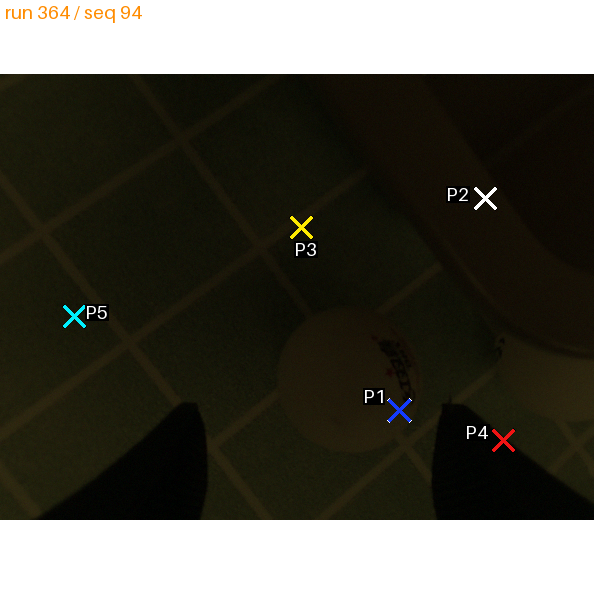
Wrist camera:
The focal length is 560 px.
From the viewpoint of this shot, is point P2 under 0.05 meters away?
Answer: no
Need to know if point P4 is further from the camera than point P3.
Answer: no
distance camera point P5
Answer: 0.16 meters
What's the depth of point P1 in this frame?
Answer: 0.14 meters
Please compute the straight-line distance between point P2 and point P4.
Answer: 0.04 meters
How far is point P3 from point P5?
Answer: 0.07 meters
